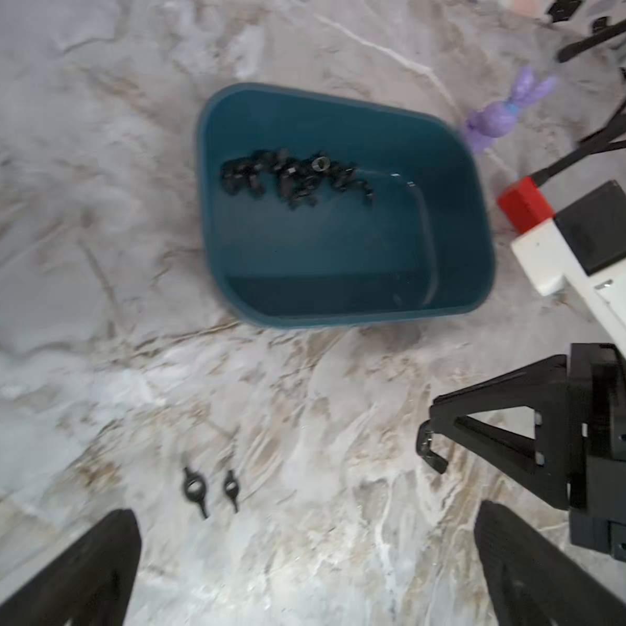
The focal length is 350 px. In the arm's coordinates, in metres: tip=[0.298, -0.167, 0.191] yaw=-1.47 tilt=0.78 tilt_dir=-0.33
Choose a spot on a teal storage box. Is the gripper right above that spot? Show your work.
Teal storage box: pixel (339, 262)
Going straight down, the gripper lands at: (215, 453)
Gap right in the picture ≈ 0.100 m
Gap up in the picture ≈ 0.151 m
Picture right, in the arm's axes = (cos(yaw), sin(yaw)) = (cos(-1.47), sin(-1.47)) = (0.101, -0.995)
Picture up, in the arm's axes = (-sin(yaw), cos(yaw)) = (0.995, 0.101)
Move = gap right × picture right + gap up × picture up = 0.100 × (0.101, -0.995) + 0.151 × (0.995, 0.101) = (0.160, -0.084) m
Target = tip + move = (0.298, -0.167) + (0.160, -0.084) = (0.458, -0.251) m
Length of the move = √(0.160² + (-0.084)²) = 0.181 m
Lined up (within 0.02 m)? 0.181 ≥ 0.02, so no
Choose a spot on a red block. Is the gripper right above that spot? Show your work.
Red block: pixel (524, 205)
Going straight down, the gripper lands at: (215, 453)
Gap right in the picture ≈ 0.314 m
Gap up in the picture ≈ 0.236 m
Picture right, in the arm's axes = (cos(yaw), sin(yaw)) = (cos(-1.47), sin(-1.47)) = (0.101, -0.995)
Picture up, in the arm's axes = (-sin(yaw), cos(yaw)) = (0.995, 0.101)
Move = gap right × picture right + gap up × picture up = 0.314 × (0.101, -0.995) + 0.236 × (0.995, 0.101) = (0.267, -0.289) m
Target = tip + move = (0.298, -0.167) + (0.267, -0.289) = (0.565, -0.456) m
Length of the move = √(0.267² + (-0.289)²) = 0.393 m
Lined up (within 0.02 m)? 0.393 ≥ 0.02, so no
